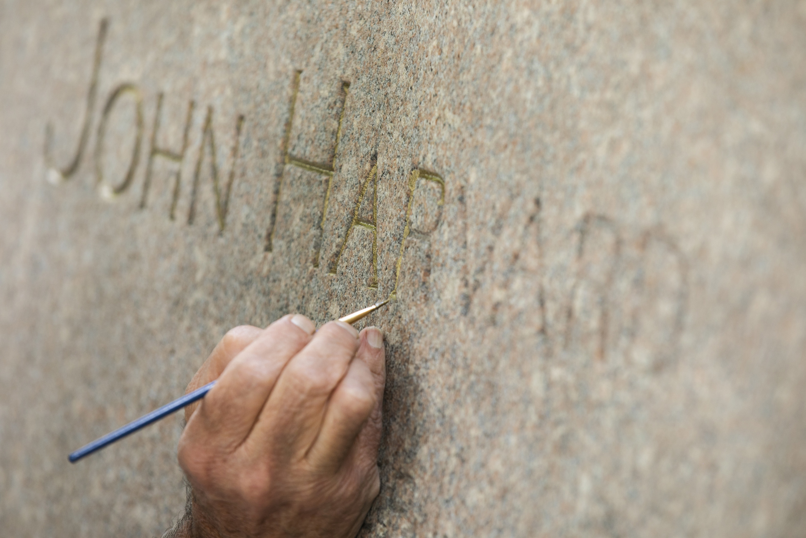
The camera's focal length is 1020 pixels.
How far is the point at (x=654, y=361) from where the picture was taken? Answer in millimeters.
364 millimetres
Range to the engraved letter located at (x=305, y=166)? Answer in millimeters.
535 millimetres
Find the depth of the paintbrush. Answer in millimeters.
433 millimetres
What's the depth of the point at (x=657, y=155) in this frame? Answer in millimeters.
368 millimetres
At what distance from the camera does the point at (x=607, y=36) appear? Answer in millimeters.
386 millimetres
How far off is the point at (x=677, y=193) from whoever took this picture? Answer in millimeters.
362 millimetres
